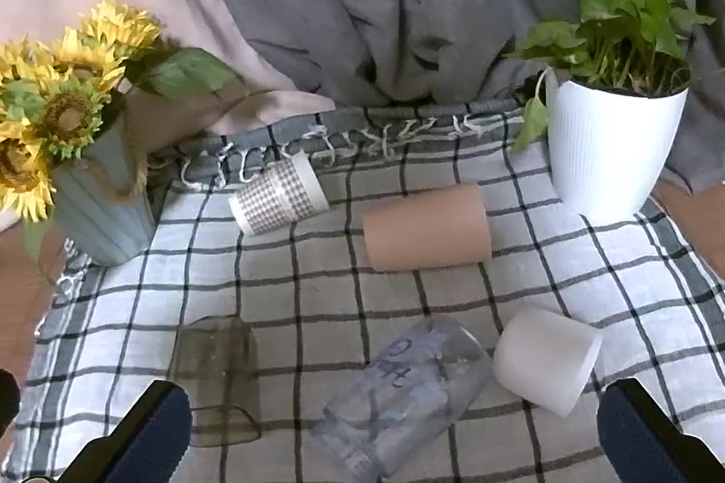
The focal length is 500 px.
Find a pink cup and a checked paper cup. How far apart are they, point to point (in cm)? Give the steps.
Pink cup: pixel (427, 225), depth ~ 42.6 cm
Checked paper cup: pixel (277, 194), depth ~ 49.0 cm
Difference in the image plane ~ 15.0 cm
Depth difference = 49.0 - 42.6 = 6.4 cm
Straight-line distance = sqrt(difference in the image plane**2 + depth difference**2) = sqrt(15.0**2 + 6.4**2) = 16.3 cm
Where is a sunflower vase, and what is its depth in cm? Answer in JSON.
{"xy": [100, 203], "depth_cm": 45.3}
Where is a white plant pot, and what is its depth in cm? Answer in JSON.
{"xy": [613, 147], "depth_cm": 40.8}
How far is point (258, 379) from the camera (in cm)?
39.4
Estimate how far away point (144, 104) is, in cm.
53.4
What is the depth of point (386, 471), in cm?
29.7
